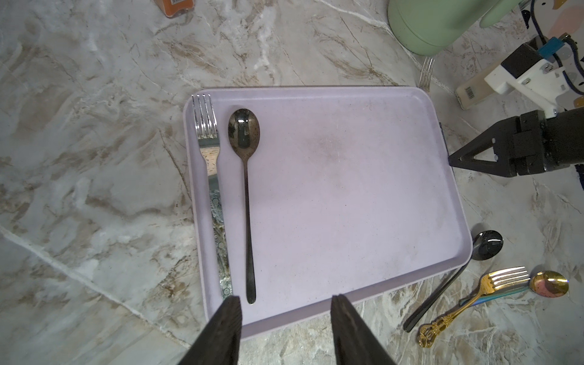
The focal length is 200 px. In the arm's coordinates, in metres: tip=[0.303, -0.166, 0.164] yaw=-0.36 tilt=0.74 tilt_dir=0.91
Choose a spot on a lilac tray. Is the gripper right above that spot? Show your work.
Lilac tray: pixel (359, 227)
Spot straight below the gripper: (256, 264)
Gap right in the picture ≈ 0.136 m
Gap up in the picture ≈ 0.039 m
Picture right, in the arm's axes = (cos(yaw), sin(yaw)) = (cos(-0.36), sin(-0.36)) = (0.936, -0.352)
Picture up, in the arm's axes = (-sin(yaw), cos(yaw)) = (0.352, 0.936)
Move = gap right · picture right + gap up · picture up = 0.136 · (0.936, -0.352) + 0.039 · (0.352, 0.936) = (0.141, -0.011) m
New position = tip + move = (0.303, -0.166) + (0.141, -0.011) = (0.444, -0.177) m
Length of the move = √(0.141² + (-0.011)²) = 0.141 m
Lined up (within 0.02 m)? 0.141 ≥ 0.02, so no
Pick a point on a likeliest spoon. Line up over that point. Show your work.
Likeliest spoon: pixel (244, 126)
Spot straight below the gripper: (256, 264)
Gap right in the picture ≈ -0.021 m
Gap up in the picture ≈ 0.147 m
Picture right, in the arm's axes = (cos(yaw), sin(yaw)) = (cos(-0.36), sin(-0.36)) = (0.936, -0.352)
Picture up, in the arm's axes = (-sin(yaw), cos(yaw)) = (0.352, 0.936)
Move = gap right · picture right + gap up · picture up = -0.021 · (0.936, -0.352) + 0.147 · (0.352, 0.936) = (0.032, 0.145) m
New position = tip + move = (0.303, -0.166) + (0.032, 0.145) = (0.335, -0.021) m
Length of the move = √(0.032² + 0.145²) = 0.148 m
Already lined up (within 0.02 m)? 0.148 ≥ 0.02, so no
